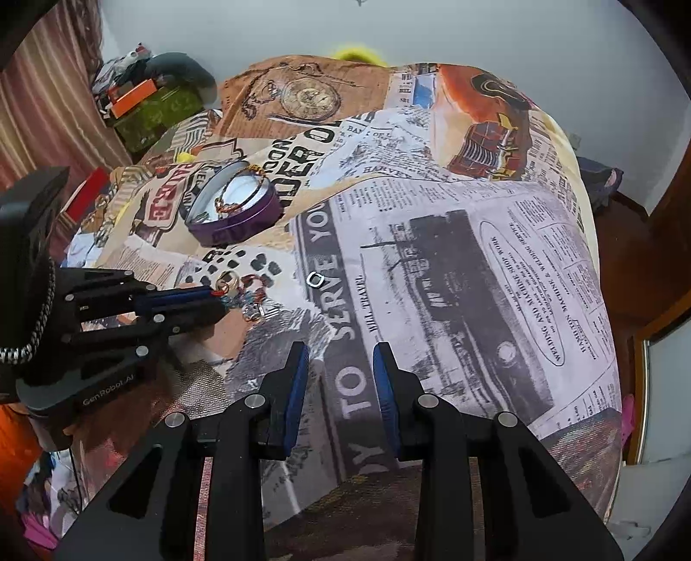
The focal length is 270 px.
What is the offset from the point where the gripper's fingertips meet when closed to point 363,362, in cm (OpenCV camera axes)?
(1.4, 0.5, 1.1)

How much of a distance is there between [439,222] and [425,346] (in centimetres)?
10.3

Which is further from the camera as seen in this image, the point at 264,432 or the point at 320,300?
the point at 320,300

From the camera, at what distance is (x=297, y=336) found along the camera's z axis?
15.1 cm

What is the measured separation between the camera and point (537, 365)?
0.428 ft

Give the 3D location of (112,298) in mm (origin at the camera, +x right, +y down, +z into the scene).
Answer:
(-146, 9, 128)

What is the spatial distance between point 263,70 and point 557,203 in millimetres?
619

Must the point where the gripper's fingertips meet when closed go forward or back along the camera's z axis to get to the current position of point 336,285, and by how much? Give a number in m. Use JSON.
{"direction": "forward", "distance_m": 0.043}

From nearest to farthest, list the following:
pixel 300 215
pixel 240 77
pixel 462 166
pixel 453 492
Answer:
pixel 453 492 < pixel 300 215 < pixel 462 166 < pixel 240 77

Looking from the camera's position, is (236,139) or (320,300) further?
(236,139)

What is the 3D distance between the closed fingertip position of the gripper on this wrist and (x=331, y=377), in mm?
13

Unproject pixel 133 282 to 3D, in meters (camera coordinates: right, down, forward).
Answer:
(-0.141, -0.002, 0.146)

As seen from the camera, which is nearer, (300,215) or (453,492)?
(453,492)

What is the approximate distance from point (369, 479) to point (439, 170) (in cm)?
28.1

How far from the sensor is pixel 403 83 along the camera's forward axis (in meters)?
0.507

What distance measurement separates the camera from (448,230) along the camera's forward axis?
0.195m

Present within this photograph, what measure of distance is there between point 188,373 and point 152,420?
0.127 ft

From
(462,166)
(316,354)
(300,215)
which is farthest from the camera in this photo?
(462,166)

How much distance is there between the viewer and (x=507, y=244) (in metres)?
0.189

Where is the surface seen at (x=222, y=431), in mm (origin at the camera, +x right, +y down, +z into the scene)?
(-33, 42, 63)

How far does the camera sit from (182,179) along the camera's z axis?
31.6 centimetres

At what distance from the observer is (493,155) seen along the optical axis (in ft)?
1.041

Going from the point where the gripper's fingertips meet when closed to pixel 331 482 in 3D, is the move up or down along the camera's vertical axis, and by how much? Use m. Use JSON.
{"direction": "down", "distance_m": 0.052}

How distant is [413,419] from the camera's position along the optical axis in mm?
73

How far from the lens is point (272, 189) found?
0.788 ft

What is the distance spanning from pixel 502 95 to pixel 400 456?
0.627 m

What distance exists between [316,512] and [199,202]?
11.65 inches
